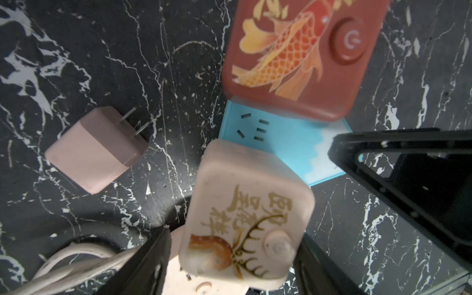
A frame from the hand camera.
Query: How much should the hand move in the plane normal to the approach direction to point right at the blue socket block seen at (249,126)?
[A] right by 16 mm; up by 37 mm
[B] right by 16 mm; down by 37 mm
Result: A
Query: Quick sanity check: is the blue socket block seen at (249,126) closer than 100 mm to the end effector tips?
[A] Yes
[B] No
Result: A
